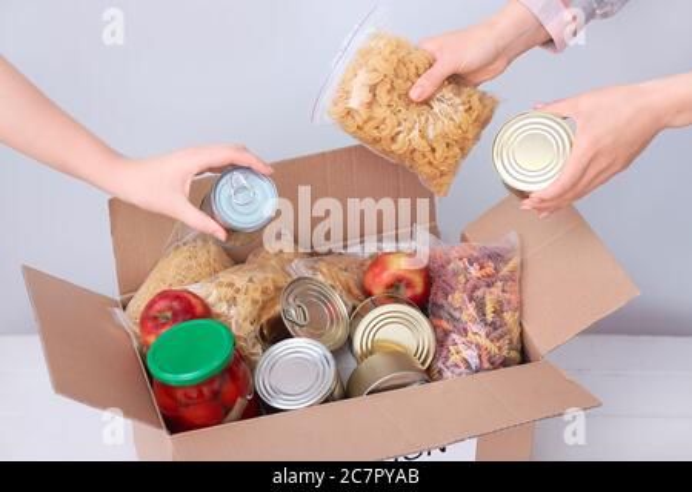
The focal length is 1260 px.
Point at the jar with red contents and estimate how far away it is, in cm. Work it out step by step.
Pixel: (200, 377)
Edge pixels: (171, 328), (228, 422)
Size in pixels = √((228 - 171)² + (422 - 328)²) = 110 px
Real size ≈ 10.1 cm
Depth = focal length · real size / size in pixels = 1260 · 10.1 / 110 = 115.7 cm
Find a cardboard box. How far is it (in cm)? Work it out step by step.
Pixel: (348, 423)
Edge pixels: (43, 349), (634, 294)
Size in pixels = √((634 - 43)² + (349 - 294)²) = 594 px
Real size ≈ 56.6 cm
Depth = focal length · real size / size in pixels = 1260 · 56.6 / 594 = 120.1 cm
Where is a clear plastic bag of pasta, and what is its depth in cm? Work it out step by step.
Pixel: (392, 109)
Edge pixels: (339, 56), (465, 156)
Size in pixels = √((465 - 339)² + (156 - 56)²) = 161 px
Real size ≈ 16.6 cm
Depth = focal length · real size / size in pixels = 1260 · 16.6 / 161 = 129.9 cm
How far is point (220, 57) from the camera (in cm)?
158.3
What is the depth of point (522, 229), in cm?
133.9
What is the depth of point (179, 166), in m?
1.228
